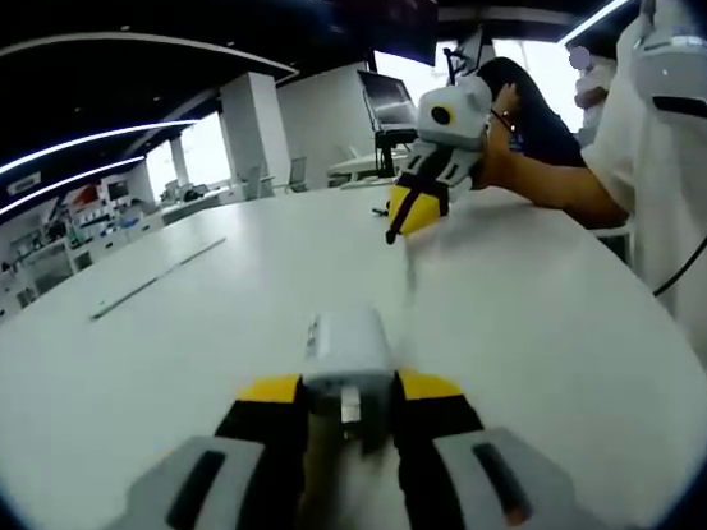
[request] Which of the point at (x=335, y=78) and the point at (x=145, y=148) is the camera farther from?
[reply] point at (x=145, y=148)
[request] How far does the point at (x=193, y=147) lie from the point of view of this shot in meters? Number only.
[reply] 4.86
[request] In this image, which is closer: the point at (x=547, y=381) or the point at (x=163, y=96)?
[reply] point at (x=547, y=381)
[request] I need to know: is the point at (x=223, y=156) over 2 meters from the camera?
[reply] Yes
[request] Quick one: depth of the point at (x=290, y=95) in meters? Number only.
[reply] 4.34
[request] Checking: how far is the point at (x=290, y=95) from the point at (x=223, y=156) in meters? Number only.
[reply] 1.87
